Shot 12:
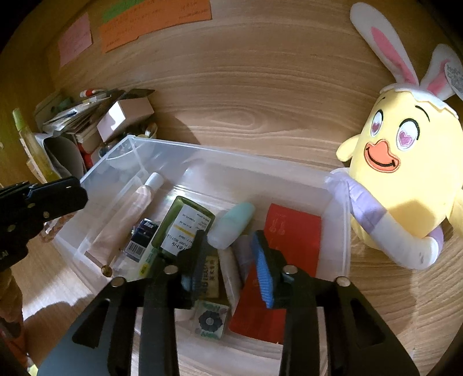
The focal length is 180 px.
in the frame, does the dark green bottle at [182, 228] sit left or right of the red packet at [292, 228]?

Left.

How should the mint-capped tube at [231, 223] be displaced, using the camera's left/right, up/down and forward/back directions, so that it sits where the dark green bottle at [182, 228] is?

Left 4.0 cm, down 0.1 cm and back 2.3 cm.

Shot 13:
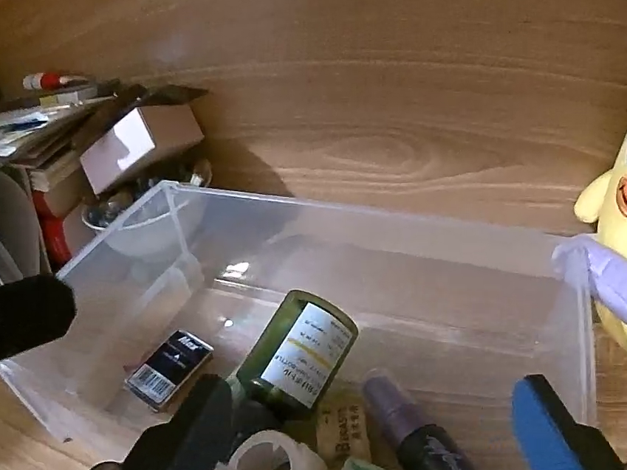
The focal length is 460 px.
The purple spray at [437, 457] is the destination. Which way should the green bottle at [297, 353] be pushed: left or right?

Right.

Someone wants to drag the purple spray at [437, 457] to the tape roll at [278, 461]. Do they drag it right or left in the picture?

Left.

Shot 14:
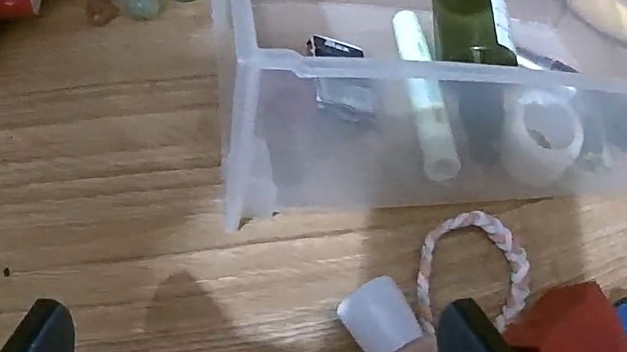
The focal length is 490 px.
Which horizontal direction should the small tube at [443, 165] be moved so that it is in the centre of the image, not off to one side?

Left.

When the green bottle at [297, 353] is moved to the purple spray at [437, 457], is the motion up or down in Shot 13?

Down.

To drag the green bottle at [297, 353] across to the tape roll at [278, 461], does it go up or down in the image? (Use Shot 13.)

Down.

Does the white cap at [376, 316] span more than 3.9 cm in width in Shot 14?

No.

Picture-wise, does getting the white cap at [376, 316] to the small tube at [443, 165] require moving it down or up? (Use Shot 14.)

Up.

